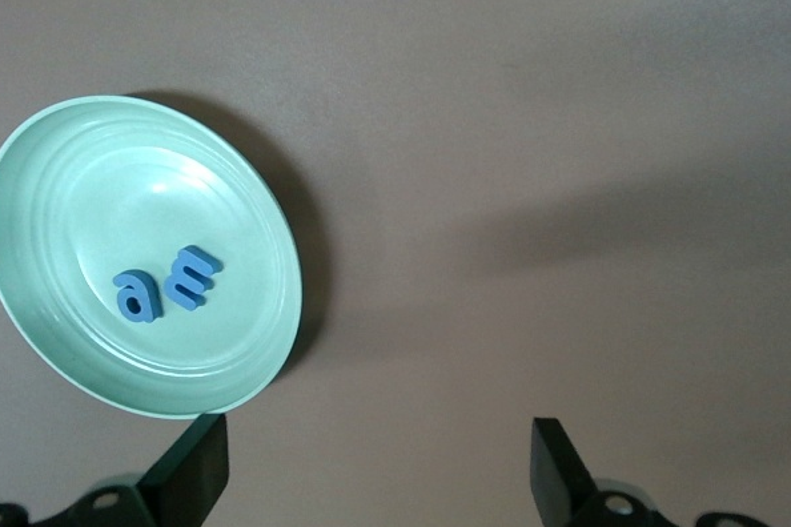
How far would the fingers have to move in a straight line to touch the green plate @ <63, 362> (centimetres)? 27.3
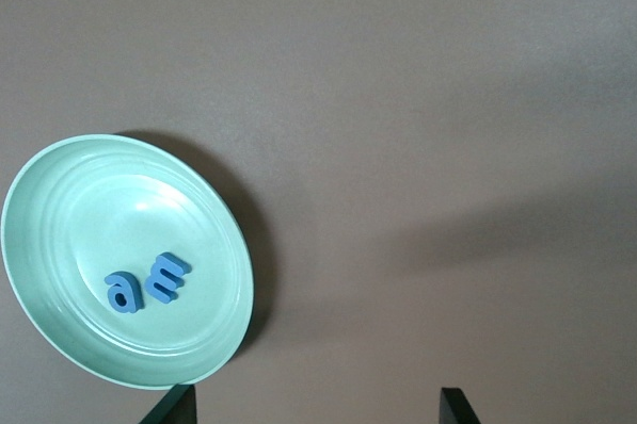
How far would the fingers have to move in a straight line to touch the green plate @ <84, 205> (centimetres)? 26.0
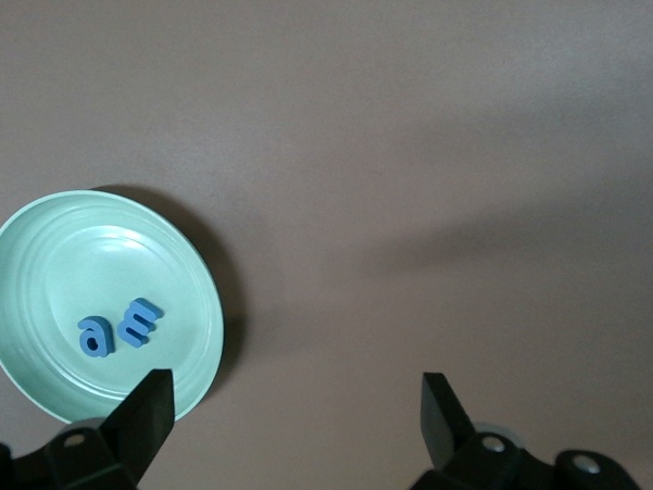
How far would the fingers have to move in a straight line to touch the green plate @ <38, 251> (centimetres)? 28.4
